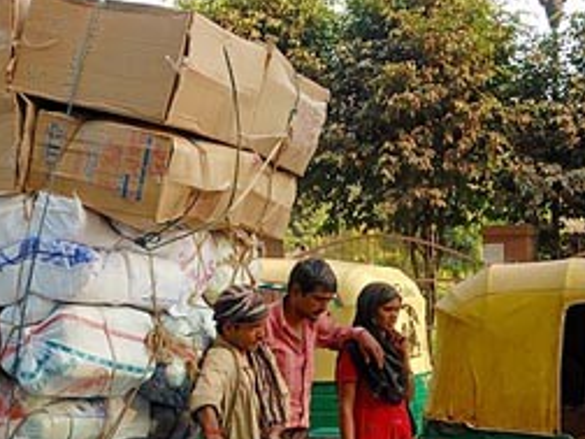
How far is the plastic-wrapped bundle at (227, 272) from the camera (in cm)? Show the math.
Endpoints: (211, 235), (211, 304)
True size ≈ 30.5 cm
Size in pixels = 304 − 235 = 69 px
Focal length ≈ 1150 px
Depth = focal length × true size ÷ size in pixels = 1150 × 30.5 ÷ 69 = 508.3 cm
